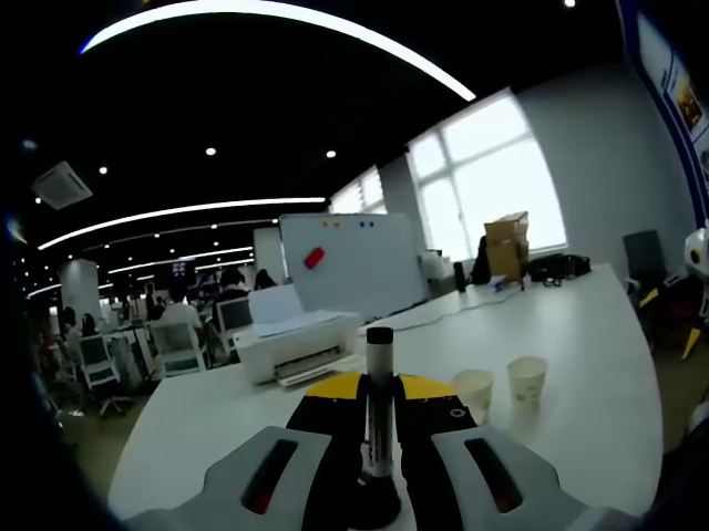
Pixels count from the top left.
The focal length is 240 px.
In the comparison between the spot at pixel 548,302 and the whiteboard marker seen at 379,404, the closer to the camera is the whiteboard marker seen at 379,404.
From the lens, the spot at pixel 424,228 is about 3.1 m away.
The camera is separated from the spot at pixel 445,258 by 2.6 m.
Of the spot at pixel 438,211 and the spot at pixel 503,168, the camera is farther from the spot at pixel 438,211.
The distance between the lens and the spot at pixel 512,395 is 0.3 m.
Measured from the camera, the spot at pixel 427,198 is 3.0 m away.
Between the whiteboard marker seen at 379,404 and the spot at pixel 548,302, the distance is 1.0 m.
A string stretched from the spot at pixel 512,395 to the spot at pixel 424,228 would measure 2.9 m.
